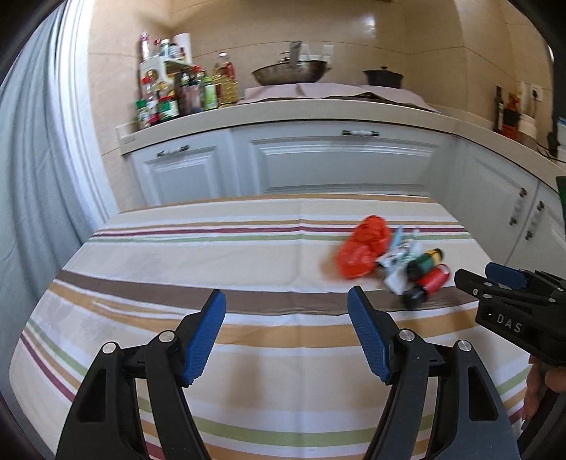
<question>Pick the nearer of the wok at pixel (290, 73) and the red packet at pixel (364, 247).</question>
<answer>red packet</answer>
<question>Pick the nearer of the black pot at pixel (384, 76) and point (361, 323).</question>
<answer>point (361, 323)</answer>
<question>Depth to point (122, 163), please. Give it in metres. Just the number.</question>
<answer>0.577</answer>
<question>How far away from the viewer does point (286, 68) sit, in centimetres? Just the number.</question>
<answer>59.9</answer>
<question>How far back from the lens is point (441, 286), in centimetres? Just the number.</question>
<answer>19.9</answer>
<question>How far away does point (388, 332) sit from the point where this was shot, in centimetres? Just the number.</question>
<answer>7.6</answer>
